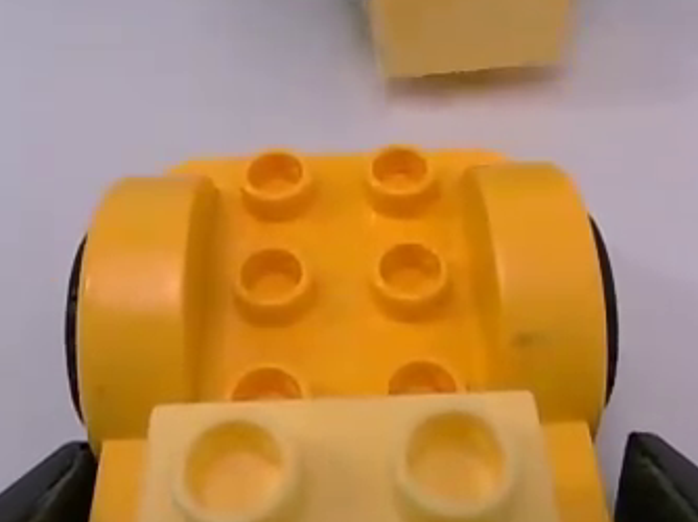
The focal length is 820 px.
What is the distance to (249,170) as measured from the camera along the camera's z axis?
97 millimetres

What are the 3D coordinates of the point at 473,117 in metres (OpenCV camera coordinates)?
(0.022, -0.025, 0.143)

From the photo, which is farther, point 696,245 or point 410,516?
point 696,245

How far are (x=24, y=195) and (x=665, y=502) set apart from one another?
0.355 feet

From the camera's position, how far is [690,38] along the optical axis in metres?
0.15

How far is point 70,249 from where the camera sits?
13.0cm

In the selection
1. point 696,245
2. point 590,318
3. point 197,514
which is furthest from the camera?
point 696,245

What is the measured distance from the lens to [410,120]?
14.3 cm

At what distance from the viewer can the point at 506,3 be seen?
0.14 m

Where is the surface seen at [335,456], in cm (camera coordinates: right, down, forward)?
(-0.1, 1.5, 6.6)

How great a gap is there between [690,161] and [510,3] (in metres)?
0.04

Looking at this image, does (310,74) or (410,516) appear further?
(310,74)

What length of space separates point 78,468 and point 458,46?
95mm

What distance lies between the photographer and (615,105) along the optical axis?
14.3 centimetres

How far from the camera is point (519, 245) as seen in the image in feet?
0.28

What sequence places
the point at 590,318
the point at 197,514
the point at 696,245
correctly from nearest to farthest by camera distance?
the point at 197,514, the point at 590,318, the point at 696,245

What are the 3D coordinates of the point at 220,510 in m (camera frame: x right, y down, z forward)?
(-0.009, 0.018, 0.062)

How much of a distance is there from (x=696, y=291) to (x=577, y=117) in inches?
1.52

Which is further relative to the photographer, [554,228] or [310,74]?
[310,74]

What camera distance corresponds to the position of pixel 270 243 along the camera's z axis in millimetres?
90

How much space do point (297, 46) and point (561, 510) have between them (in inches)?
4.25

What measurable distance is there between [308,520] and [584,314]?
0.113 feet

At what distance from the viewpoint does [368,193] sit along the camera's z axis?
0.10 m
